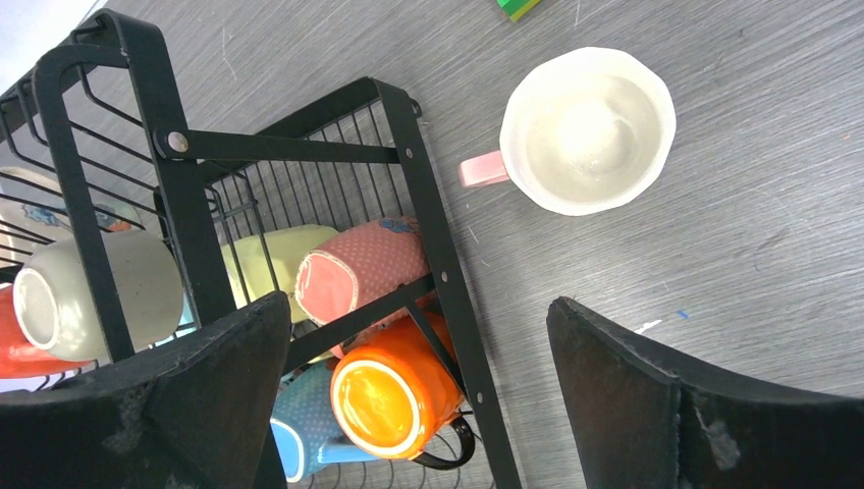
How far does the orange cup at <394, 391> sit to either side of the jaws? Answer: left 18 millimeters
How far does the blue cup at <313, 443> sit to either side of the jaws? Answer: left 80 millimeters
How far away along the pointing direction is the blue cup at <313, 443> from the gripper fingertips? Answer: 15 millimeters
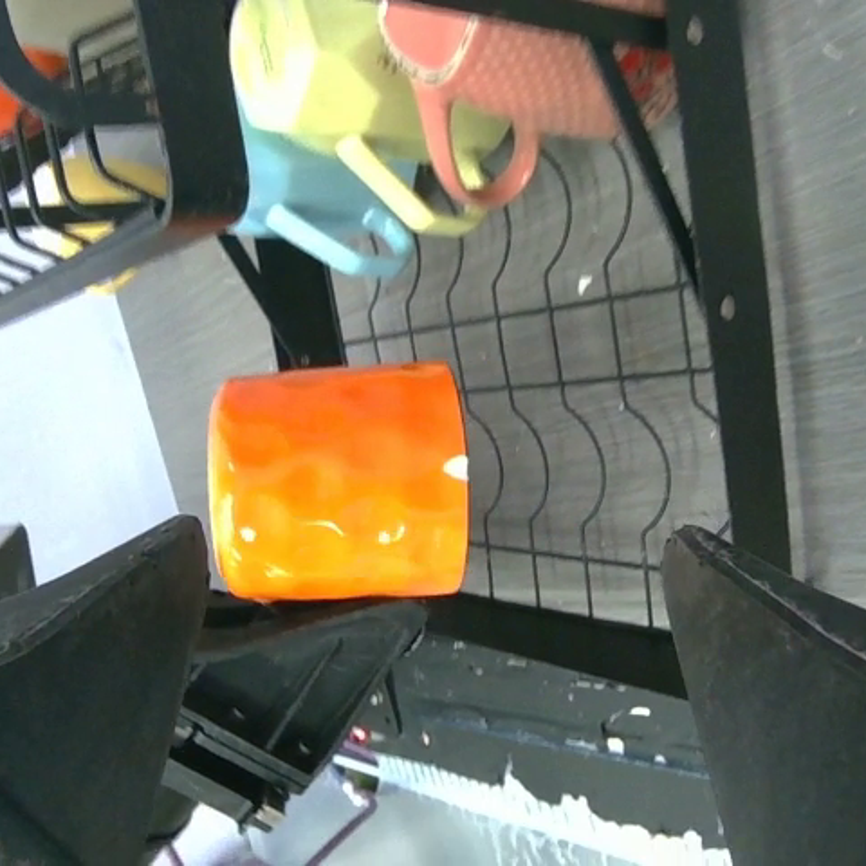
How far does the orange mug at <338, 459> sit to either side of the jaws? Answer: left 34 millimeters
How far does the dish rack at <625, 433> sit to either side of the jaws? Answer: right 89 millimeters
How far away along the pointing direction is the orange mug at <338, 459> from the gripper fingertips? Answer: 82 millimeters
